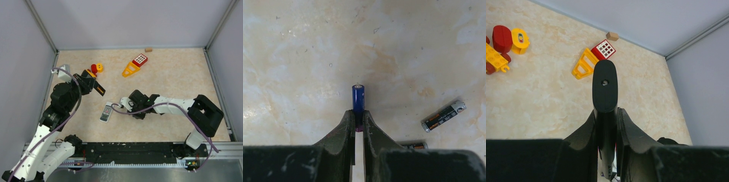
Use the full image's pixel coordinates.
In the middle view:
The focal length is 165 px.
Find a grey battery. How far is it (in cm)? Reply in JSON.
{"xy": [443, 116], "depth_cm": 15.1}
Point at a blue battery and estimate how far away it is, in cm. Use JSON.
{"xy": [358, 98], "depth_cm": 13.7}
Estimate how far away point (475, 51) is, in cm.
13.5
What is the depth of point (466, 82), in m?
0.146
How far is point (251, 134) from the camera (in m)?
0.168
